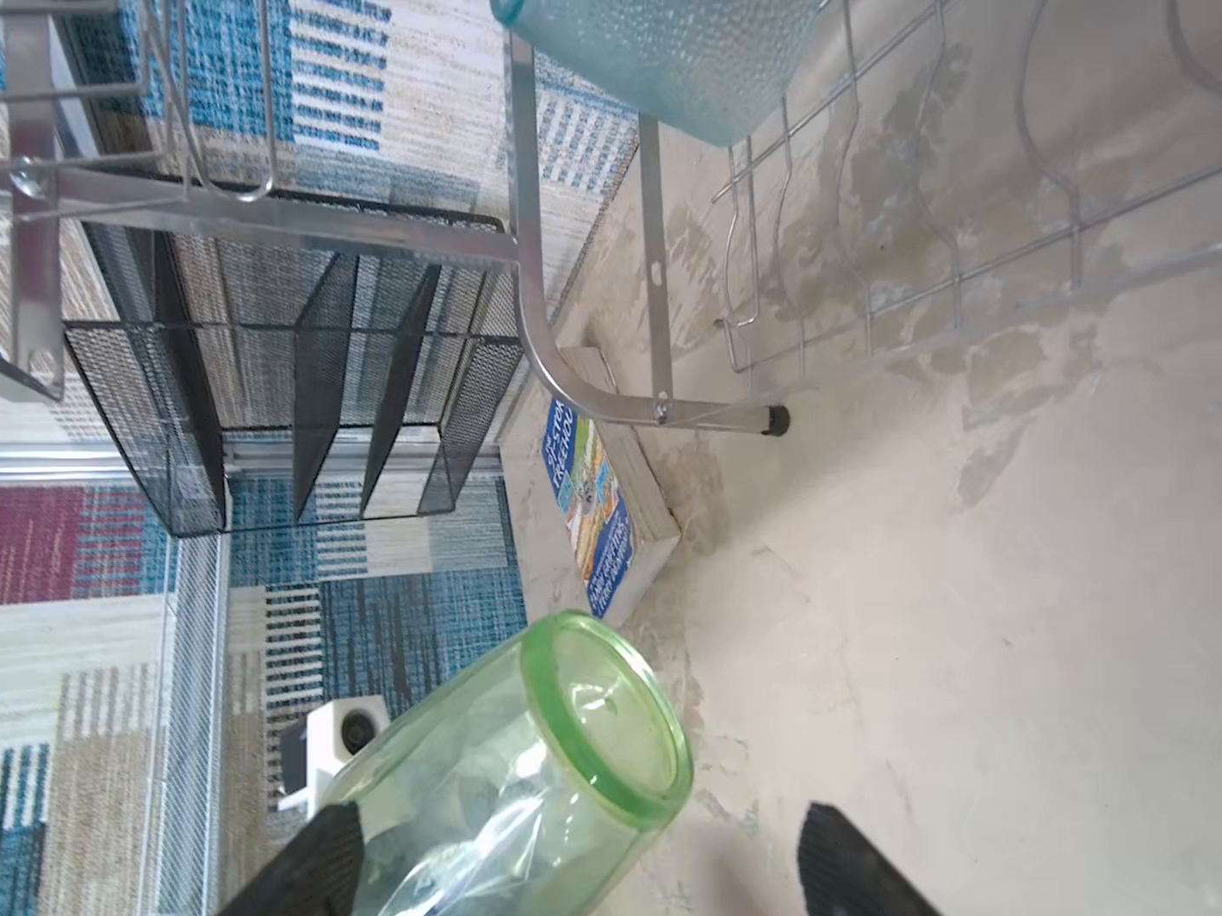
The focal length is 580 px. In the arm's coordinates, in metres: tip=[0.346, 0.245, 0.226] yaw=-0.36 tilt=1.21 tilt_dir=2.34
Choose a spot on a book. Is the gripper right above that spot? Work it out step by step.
Book: pixel (619, 522)
Going straight down, the gripper lands at: (1207, 669)
Offset right in the picture ≈ -0.303 m
Offset up in the picture ≈ 0.023 m
Picture right, in the arm's axes = (cos(yaw), sin(yaw)) = (cos(-0.36), sin(-0.36)) = (0.936, -0.352)
Picture up, in the arm's axes = (-sin(yaw), cos(yaw)) = (0.352, 0.936)
Move = offset right * picture right + offset up * picture up = -0.303 * (0.936, -0.352) + 0.023 * (0.352, 0.936) = (-0.276, 0.128) m
Target = tip + move = (0.346, 0.245) + (-0.276, 0.128) = (0.070, 0.373) m
Distance to move = sqrt((-0.276)^2 + 0.128^2) = 0.304 m
Lined up (within 0.02 m)? 0.304 >= 0.02, so no
